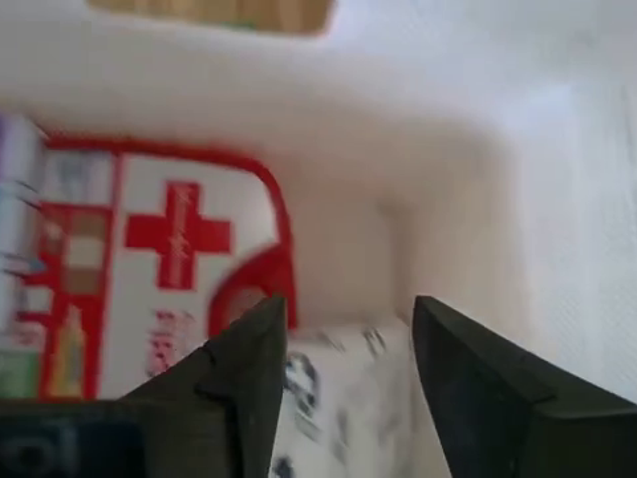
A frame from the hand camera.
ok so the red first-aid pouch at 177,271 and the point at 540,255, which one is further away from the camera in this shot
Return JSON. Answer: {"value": "red first-aid pouch at 177,271"}
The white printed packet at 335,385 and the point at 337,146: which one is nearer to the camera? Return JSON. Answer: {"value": "white printed packet at 335,385"}
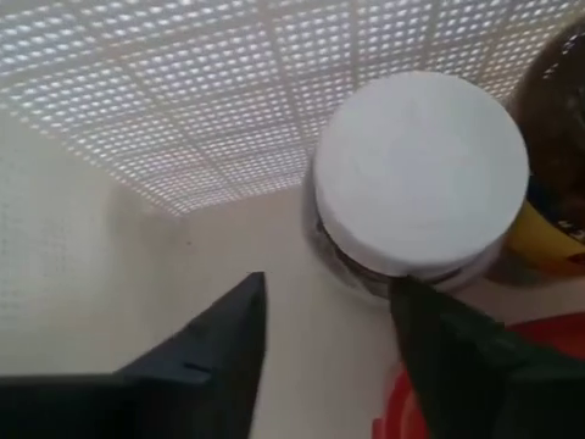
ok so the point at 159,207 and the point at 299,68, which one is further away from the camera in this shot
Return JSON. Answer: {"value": "point at 159,207"}
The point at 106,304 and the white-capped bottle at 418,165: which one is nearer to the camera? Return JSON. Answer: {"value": "white-capped bottle at 418,165"}
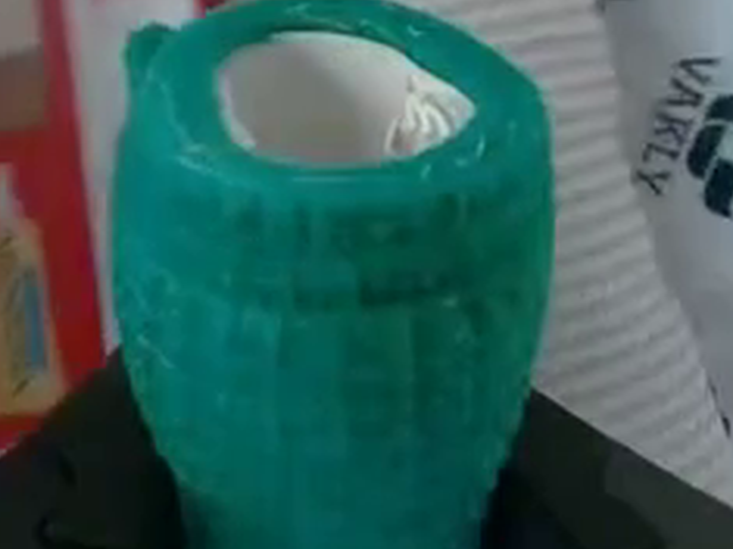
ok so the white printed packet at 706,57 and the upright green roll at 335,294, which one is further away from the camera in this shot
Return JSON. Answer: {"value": "white printed packet"}
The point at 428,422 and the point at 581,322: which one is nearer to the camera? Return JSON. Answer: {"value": "point at 428,422"}
